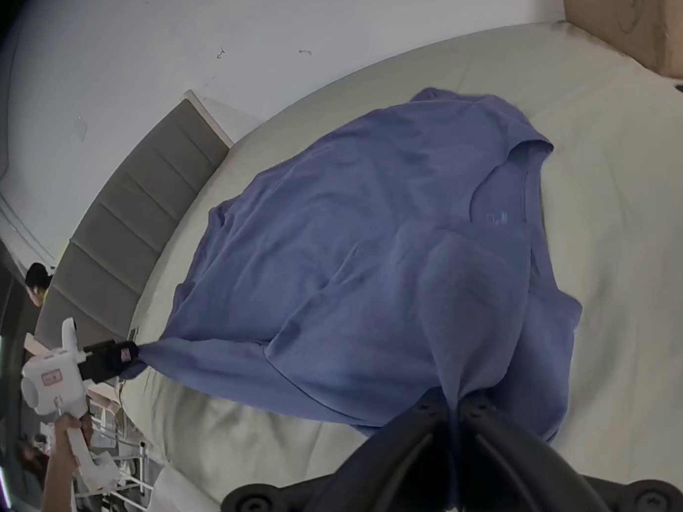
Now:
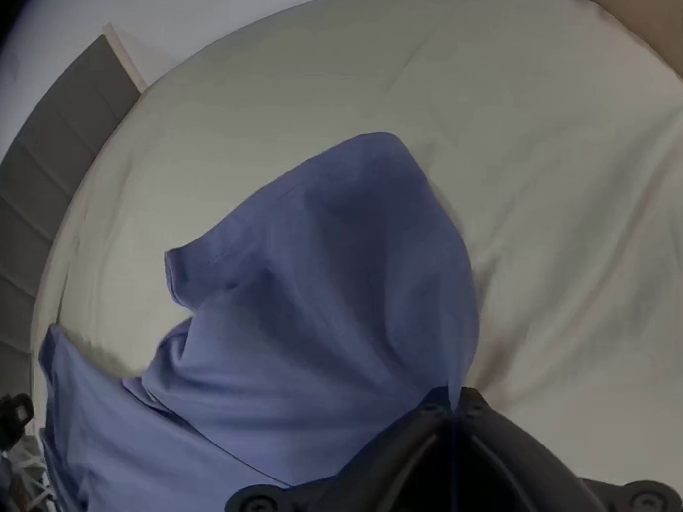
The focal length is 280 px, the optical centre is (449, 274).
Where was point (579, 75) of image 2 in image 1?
[544, 70]
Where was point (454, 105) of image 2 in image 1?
[483, 96]
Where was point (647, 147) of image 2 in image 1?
[579, 88]
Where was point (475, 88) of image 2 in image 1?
[492, 88]
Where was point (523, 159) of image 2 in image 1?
[516, 105]
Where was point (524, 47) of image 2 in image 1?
[514, 66]
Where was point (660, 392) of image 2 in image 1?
[591, 151]
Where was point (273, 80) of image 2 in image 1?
[380, 105]
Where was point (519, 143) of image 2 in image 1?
[513, 101]
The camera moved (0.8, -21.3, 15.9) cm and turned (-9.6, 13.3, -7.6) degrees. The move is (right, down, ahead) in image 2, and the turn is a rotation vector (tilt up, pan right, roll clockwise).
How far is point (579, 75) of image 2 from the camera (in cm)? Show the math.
Same point in image 1: (544, 70)
Lens distortion: too large to triangulate
Estimated depth ≈ 20.2 cm
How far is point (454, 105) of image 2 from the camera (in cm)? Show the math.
Same point in image 1: (483, 96)
Lens distortion: too large to triangulate
Estimated depth ≈ 17.5 cm
